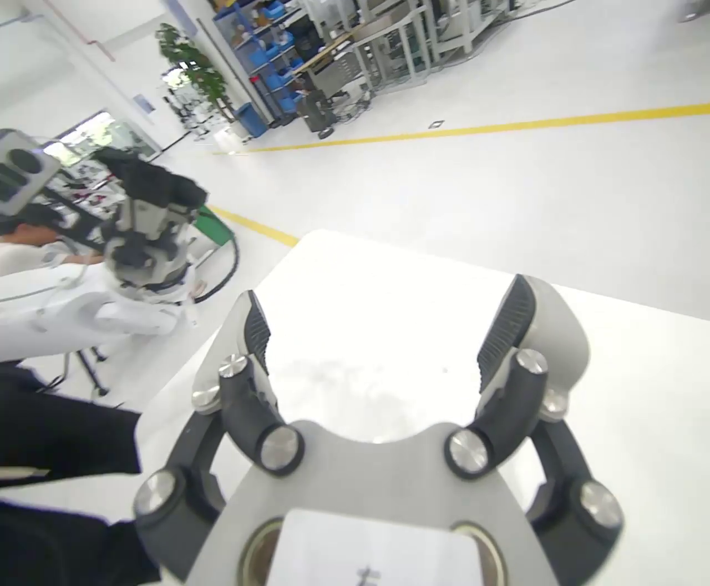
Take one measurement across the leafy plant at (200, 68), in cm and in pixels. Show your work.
Physical span: about 53.9 cm
Edges: (190, 79), (209, 60)
Apparent span = sqrt((209 - 190)^2 + (79 - 60)^2) = 27 px
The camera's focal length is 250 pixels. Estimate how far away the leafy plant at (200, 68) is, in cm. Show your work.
Depth = focal length * physical span / apparent span = 250 * 53.9 / 27 = 499.1 cm
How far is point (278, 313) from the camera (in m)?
0.547
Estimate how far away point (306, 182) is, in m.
2.802
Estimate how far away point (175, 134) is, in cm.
580.9
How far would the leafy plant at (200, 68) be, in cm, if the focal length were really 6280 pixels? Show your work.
Depth = focal length * physical span / apparent span = 6280 * 53.9 / 27 = 12536.7 cm
